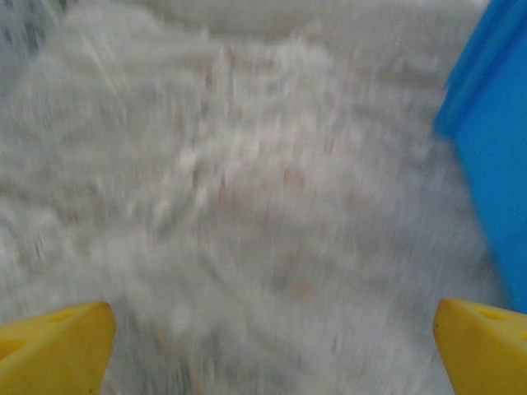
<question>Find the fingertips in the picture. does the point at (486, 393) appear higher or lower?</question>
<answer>lower</answer>
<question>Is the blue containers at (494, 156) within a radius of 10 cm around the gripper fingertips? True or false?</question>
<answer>false</answer>
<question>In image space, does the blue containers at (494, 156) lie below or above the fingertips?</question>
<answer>above</answer>
